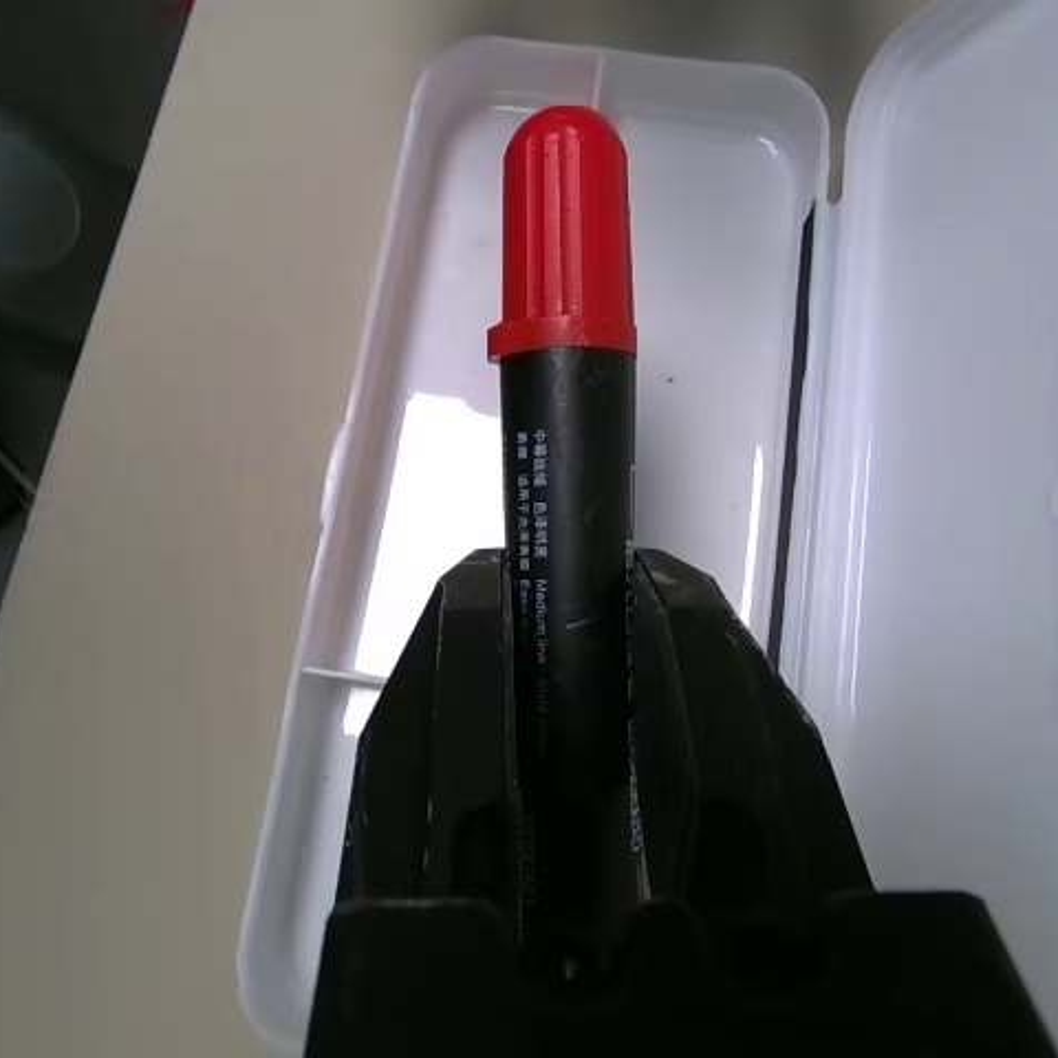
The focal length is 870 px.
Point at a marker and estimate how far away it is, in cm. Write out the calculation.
Location: (567, 329)
Edge pixels: (508, 542), (630, 541)
Size in the image = √((630 − 508)² + (542 − 541)²) = 122 px
Physical size ≈ 1.5 cm
Distance = focal length × physical size ÷ size in the image = 870 × 1.5 ÷ 122 = 10.7 cm
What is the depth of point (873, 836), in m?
0.132
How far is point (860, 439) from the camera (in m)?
0.154
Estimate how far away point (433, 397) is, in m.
0.173
